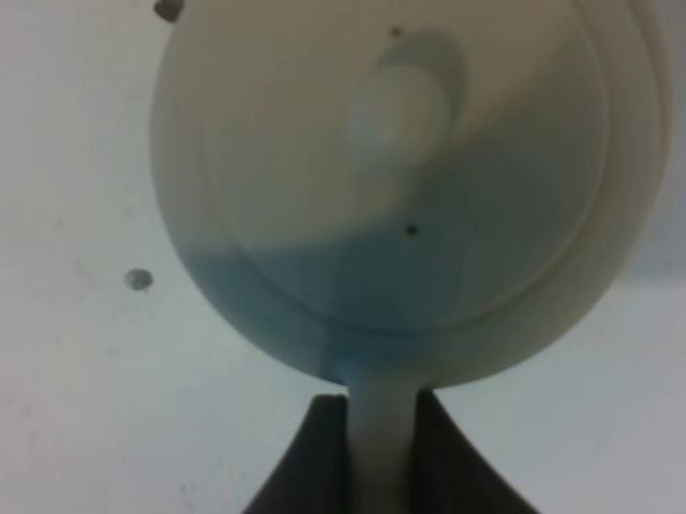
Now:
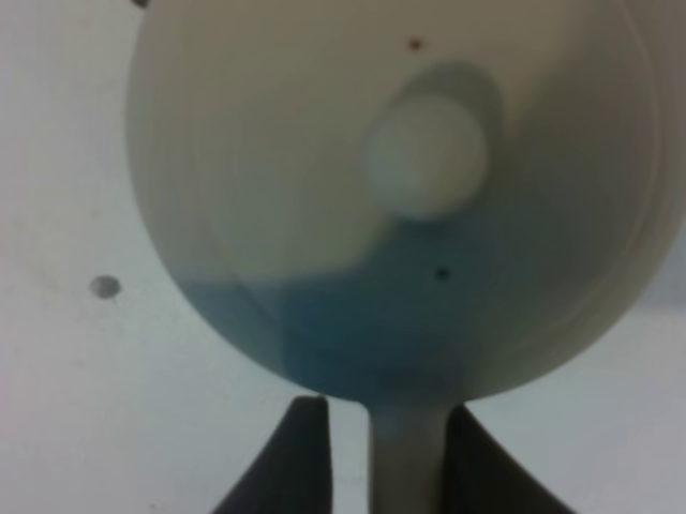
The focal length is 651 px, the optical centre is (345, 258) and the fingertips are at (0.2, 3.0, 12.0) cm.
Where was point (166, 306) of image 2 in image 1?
[194, 297]
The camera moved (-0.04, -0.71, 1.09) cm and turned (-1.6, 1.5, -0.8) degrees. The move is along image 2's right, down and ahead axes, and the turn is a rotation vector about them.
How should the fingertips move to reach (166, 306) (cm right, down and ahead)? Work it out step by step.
Same point in image 1: (194, 297)
Lens distortion: small
Without the rotation = (194, 297) rotated by (1.6, -1.5, 0.8) degrees = (176, 277)
Disparity in y = 277 - 306 = -29 px
Pixels from centre = 277 - 258 = 19 px
Depth = (focal length · move down - pixels from centre · move ahead) / disparity = (651 · (-0.71) - 19 · 1.09) / (-29) = (-462.21 - 20.71) / (-29) = -482.92 / (-29) = 16.7 cm
Right of the camera = (x - centre x) · depth / focal length = (166 - 345) · 16.7 / 651 = -4.6 cm
Down from the camera = (y - centre y) · depth / focal length = (306 - 258) · 16.7 / 651 = 1.2 cm
From the fingertips = (right, down, depth) - fingertips = (-4.6, 1.2, 16.7) - (0.2, 3.0, 12.0) = (-4.8, -1.8, 4.7) cm
Between the fingers? no
